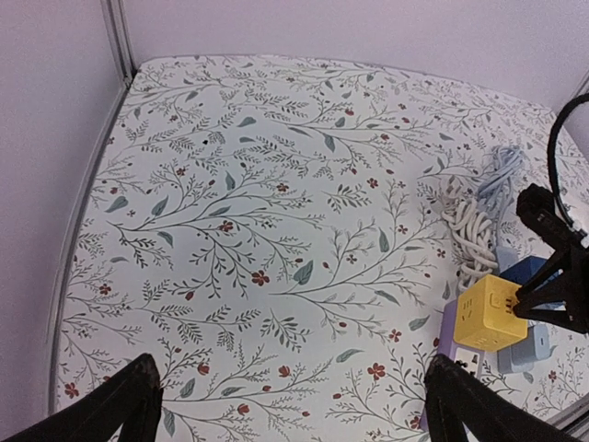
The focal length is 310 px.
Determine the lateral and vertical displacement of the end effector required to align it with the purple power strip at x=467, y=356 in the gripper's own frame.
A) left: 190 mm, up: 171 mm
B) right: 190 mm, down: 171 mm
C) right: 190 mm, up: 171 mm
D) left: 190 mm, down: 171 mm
B) right: 190 mm, down: 171 mm
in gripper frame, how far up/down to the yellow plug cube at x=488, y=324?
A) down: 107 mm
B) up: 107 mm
A) down: 107 mm
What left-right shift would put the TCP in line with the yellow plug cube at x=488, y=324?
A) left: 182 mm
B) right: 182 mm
B) right: 182 mm
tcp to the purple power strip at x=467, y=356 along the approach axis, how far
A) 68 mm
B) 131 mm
B) 131 mm
